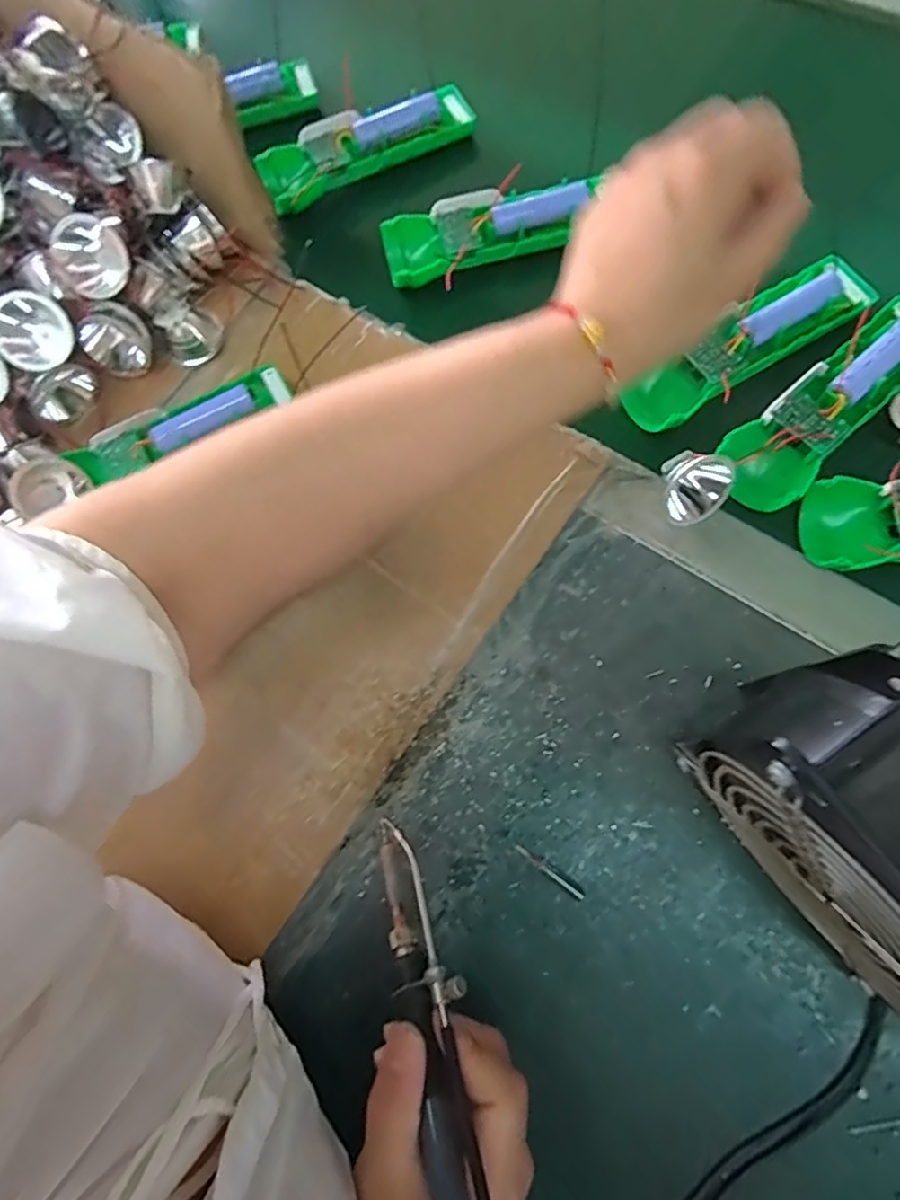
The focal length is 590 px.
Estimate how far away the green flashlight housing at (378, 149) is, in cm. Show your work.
Opposite edges: (264, 188), (466, 99)
Physical size ~ 16.8 cm
Size in pixels = sqrt((466 - 264)**2 + (188 - 99)**2) = 221 px
Depth = focal length * physical size / size in pixels = 590 * 16.8 / 221 = 44.9 cm
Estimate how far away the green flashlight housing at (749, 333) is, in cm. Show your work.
Opposite edges: (630, 419), (856, 273)
Physical size ~ 16.5 cm
Size in pixels = sqrt((856 - 630)**2 + (419 - 273)**2) = 269 px
Depth = focal length * physical size / size in pixels = 590 * 16.5 / 269 = 36.2 cm
